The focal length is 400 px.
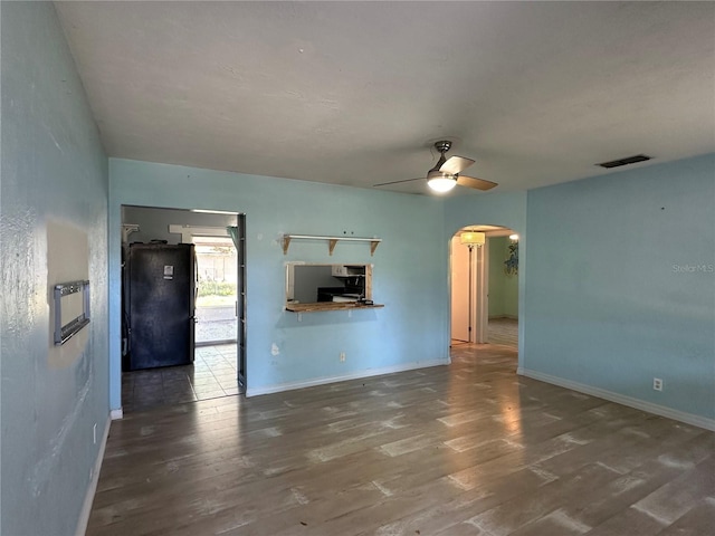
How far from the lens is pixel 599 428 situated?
12.1 ft

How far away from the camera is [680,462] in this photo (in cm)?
304

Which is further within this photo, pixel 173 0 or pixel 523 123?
pixel 523 123

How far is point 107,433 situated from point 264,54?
3.43 metres

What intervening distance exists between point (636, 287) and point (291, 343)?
3916mm

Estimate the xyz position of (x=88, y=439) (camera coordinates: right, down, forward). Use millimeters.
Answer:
(-1659, 1059, 2465)

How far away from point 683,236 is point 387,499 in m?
3.76

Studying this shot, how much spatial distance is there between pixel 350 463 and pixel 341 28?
284 cm

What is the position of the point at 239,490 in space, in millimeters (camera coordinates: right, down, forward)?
(-787, 1488, 2664)

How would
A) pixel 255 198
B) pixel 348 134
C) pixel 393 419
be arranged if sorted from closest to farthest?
pixel 348 134, pixel 393 419, pixel 255 198

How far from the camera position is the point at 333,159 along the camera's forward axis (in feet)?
12.8

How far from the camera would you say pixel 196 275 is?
21.9 feet

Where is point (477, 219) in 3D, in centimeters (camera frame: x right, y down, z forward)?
(175, -71, 581)

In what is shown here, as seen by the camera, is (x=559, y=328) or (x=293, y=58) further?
(x=559, y=328)

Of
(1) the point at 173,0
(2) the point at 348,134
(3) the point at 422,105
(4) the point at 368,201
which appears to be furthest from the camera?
(4) the point at 368,201

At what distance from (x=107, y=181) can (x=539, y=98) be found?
3790 millimetres

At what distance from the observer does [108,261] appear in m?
3.85

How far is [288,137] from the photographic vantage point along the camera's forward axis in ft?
10.7

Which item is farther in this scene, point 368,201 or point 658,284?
point 368,201

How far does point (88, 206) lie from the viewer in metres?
2.60

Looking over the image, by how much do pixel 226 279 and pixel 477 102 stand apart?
737cm

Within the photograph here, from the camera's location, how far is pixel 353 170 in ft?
14.3

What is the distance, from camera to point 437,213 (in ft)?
20.0
